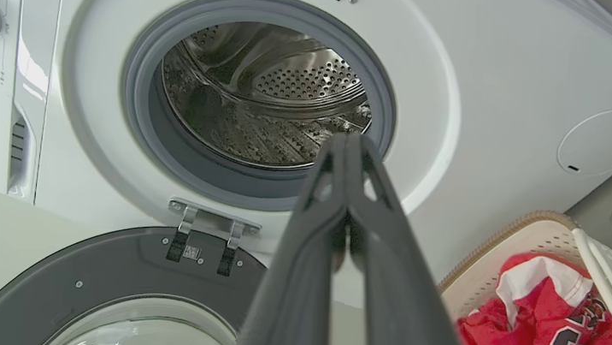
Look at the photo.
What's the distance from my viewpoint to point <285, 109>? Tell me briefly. I'd estimate 942 millimetres.
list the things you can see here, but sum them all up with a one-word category laundry
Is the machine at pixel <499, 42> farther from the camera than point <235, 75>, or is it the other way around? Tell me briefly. That would be point <235, 75>.
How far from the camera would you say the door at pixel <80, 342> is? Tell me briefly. Roughly 556 millimetres.
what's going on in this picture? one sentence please a dark gripper is in front of an open, empty front-loading washing machine, with a basket of red and white clothes off to the right.
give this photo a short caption gripper facing an open washer
